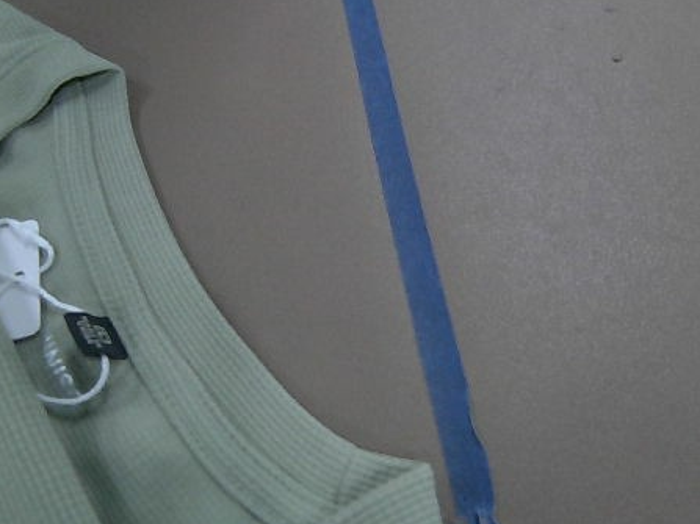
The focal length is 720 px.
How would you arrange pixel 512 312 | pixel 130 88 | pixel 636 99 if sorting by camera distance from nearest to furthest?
1. pixel 512 312
2. pixel 636 99
3. pixel 130 88

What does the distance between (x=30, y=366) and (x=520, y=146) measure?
6.01 inches

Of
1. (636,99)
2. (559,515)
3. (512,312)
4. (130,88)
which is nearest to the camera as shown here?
(559,515)

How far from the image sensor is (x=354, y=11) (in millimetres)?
248

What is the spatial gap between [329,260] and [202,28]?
0.345 feet

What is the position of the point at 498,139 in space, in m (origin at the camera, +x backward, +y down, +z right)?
(-0.217, -0.036, 0.044)

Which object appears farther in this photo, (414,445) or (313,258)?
(313,258)

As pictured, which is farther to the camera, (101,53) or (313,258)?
(101,53)

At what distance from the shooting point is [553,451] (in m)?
0.173

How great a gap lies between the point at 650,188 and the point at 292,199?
0.334 ft

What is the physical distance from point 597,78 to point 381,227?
0.272 ft

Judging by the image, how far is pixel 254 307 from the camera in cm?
19.9

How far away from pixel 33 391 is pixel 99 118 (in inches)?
3.75

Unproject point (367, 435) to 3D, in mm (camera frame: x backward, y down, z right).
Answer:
(-179, 43, 4)

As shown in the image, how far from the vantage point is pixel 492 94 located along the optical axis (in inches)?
8.87

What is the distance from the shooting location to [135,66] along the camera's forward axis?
248 mm

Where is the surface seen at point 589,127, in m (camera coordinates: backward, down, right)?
(-0.215, -0.040, 0.071)

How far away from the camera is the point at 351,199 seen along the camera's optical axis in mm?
213

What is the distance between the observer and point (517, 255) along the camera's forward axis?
19.8 centimetres

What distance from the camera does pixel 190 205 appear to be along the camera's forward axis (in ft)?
0.715

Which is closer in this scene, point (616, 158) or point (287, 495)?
point (287, 495)

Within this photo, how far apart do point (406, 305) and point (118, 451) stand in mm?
83

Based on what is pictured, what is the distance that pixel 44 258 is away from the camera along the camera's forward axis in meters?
0.213
